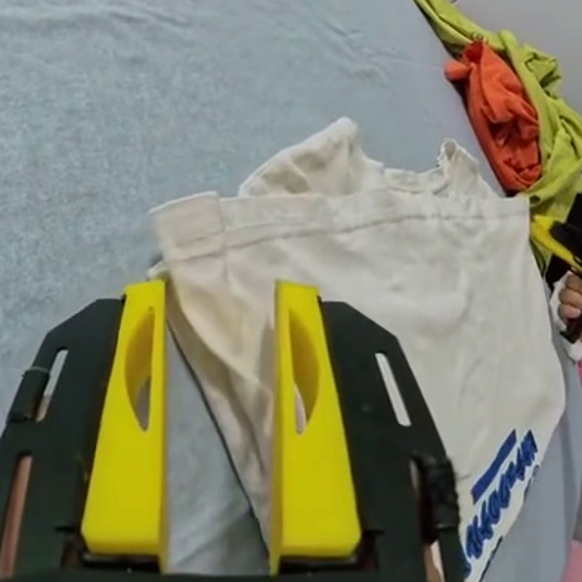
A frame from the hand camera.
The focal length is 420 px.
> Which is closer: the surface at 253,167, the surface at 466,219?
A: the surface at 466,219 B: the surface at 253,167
B
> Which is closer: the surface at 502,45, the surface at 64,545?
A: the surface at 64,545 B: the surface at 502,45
A
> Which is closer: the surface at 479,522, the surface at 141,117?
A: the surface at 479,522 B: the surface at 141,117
B
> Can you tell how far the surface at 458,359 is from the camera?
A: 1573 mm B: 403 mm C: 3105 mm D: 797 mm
B
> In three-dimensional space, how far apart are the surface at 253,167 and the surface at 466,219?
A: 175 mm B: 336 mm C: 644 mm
B
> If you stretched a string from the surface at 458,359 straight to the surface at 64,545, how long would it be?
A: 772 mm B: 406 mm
B
